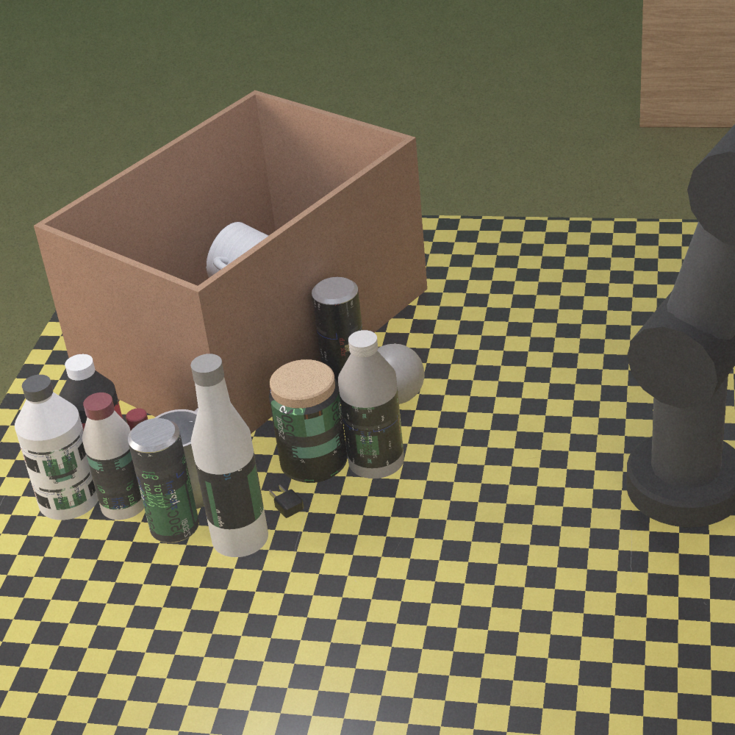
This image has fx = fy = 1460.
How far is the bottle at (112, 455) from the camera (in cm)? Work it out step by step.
Physical size ≈ 4.5 cm
Endpoints: (87, 460), (130, 452)
Size in pixels = √((130 − 87)² + (460 − 452)²) = 44 px
Distance = focal length × physical size / size in pixels = 1460 × 4.5 / 44 = 149.3 cm
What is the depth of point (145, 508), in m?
1.527
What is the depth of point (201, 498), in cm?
157.8
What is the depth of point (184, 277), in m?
1.882
